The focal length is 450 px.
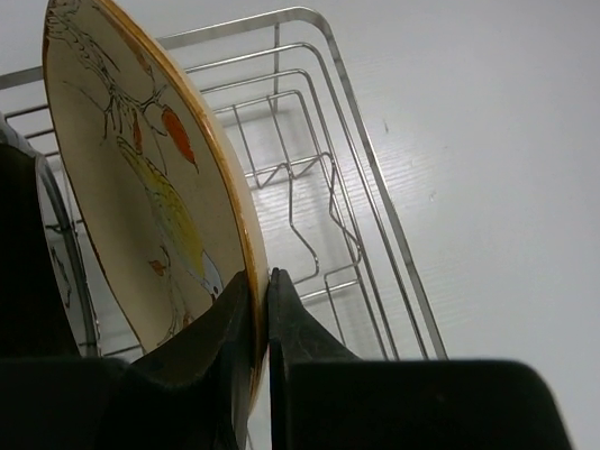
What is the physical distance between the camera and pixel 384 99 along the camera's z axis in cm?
41.7

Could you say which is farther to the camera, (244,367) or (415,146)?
(415,146)

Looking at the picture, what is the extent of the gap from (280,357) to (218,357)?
0.035 ft

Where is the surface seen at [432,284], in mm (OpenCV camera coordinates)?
(113, 51, 387)

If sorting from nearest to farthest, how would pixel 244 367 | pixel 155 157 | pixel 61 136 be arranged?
pixel 244 367 → pixel 155 157 → pixel 61 136

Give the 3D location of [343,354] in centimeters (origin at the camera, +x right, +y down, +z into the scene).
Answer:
(0.8, 2.4, 8.2)

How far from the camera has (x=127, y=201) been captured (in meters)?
0.21

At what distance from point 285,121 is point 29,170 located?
24.6 centimetres

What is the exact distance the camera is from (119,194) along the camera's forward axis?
0.22 m

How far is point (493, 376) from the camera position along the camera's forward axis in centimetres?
3.5

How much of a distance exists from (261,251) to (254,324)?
2.6cm

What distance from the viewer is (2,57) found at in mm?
389

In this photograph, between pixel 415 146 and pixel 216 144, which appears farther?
pixel 415 146

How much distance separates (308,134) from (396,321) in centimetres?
18.1

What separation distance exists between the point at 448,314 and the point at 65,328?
30.5 centimetres

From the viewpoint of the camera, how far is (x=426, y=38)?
43.5cm

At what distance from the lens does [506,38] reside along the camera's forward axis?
17.50 inches

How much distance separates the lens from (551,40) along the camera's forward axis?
45.0 centimetres

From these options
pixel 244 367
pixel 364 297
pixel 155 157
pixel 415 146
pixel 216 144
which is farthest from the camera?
pixel 415 146

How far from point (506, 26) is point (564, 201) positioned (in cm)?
18.3

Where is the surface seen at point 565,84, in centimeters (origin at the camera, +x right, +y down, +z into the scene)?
(25.9, -13.7, 44.2)

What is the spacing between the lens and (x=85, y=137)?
0.686 ft

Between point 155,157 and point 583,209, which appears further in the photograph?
point 583,209
